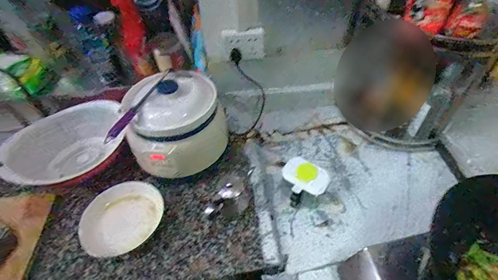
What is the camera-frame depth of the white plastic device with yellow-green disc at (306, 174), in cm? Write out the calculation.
Edges: (282, 167), (326, 189)
Actual size across the view ≈ 12.2 cm
Size in pixels = √((326 − 282)² + (189 − 167)²) = 49 px
Focal length ≈ 300 px
Depth = focal length × actual size / size in pixels = 300 × 12.2 / 49 = 74.7 cm
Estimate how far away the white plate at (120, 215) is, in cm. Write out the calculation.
Edges: (80, 219), (161, 219)
Actual size across the view ≈ 18.9 cm
Size in pixels = 161 − 80 = 81 px
Depth = focal length × actual size / size in pixels = 300 × 18.9 / 81 = 70.0 cm
